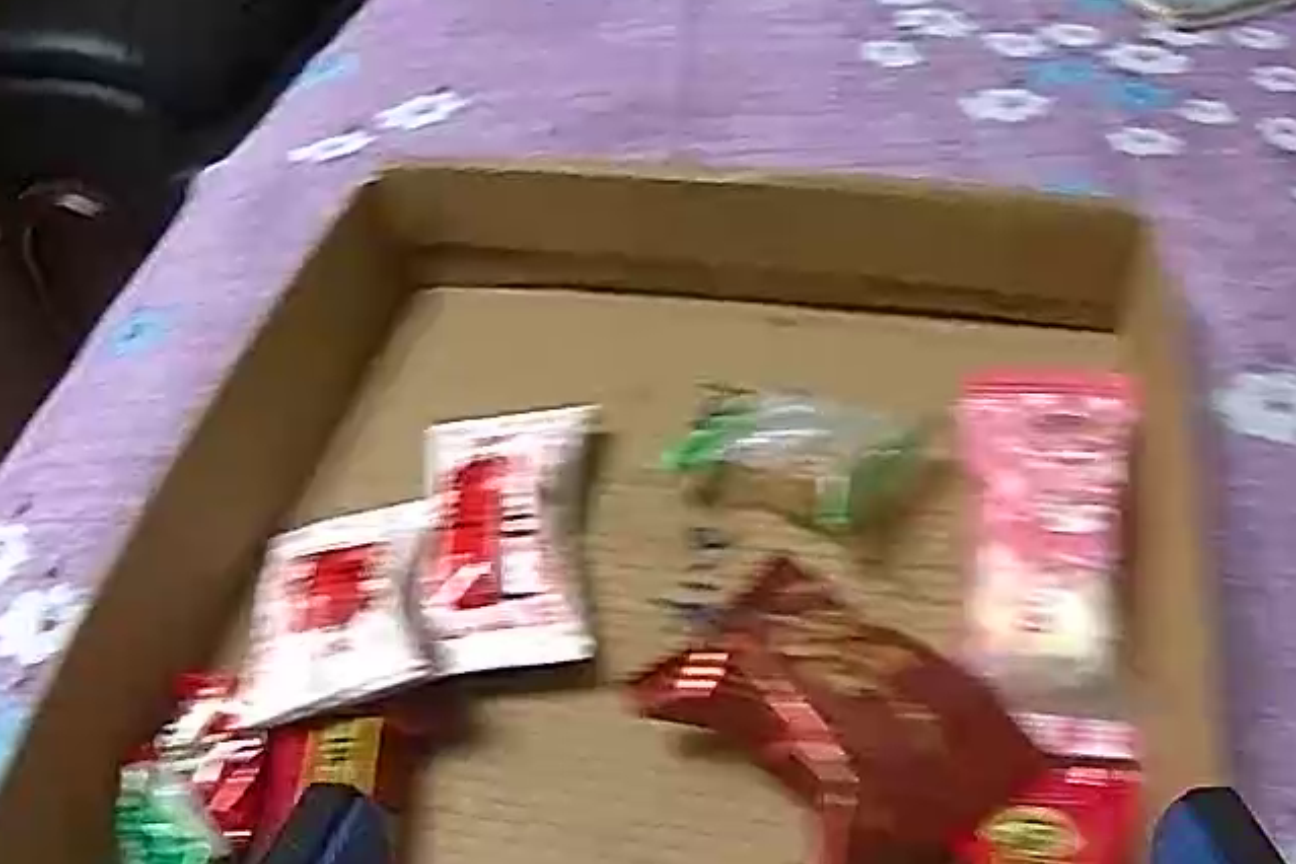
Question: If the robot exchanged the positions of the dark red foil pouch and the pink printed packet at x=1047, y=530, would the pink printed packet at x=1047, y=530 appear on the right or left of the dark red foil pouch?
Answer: left

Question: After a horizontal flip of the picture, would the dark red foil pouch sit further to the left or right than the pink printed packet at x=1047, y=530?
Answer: right

